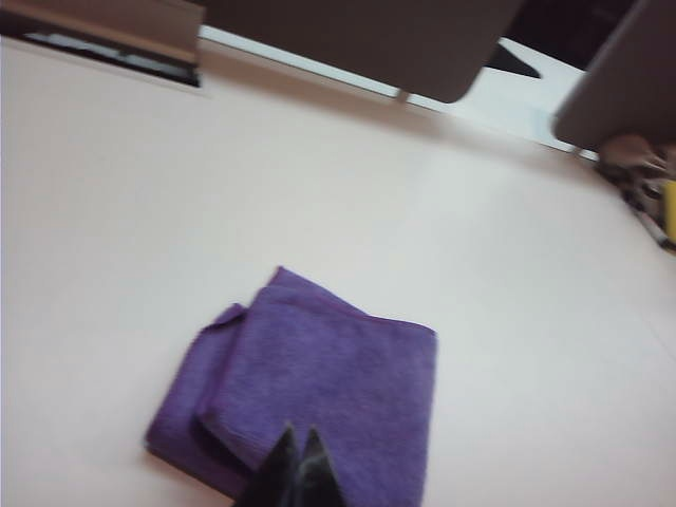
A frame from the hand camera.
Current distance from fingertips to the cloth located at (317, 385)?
About 21.8cm from the cloth located at (317, 385).
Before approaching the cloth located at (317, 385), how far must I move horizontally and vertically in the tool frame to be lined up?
Move the gripper 1.1cm to the left and 14.3cm down.
